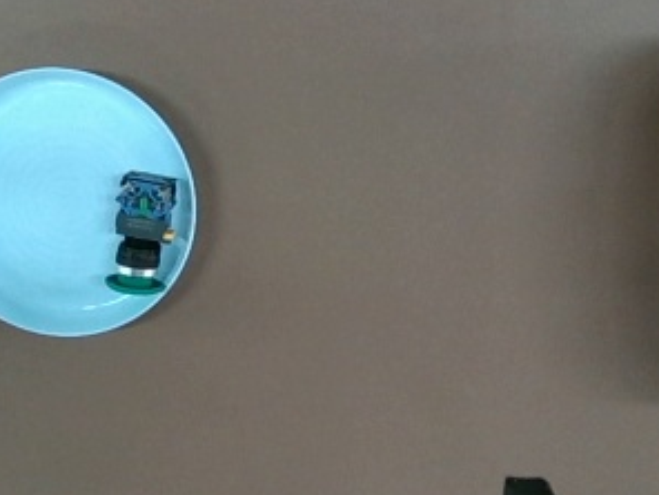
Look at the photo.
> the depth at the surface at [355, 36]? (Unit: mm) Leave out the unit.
559
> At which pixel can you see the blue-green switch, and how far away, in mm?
[145, 235], 567 mm
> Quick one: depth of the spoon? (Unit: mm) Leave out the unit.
spoon not found
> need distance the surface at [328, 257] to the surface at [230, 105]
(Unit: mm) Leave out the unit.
123
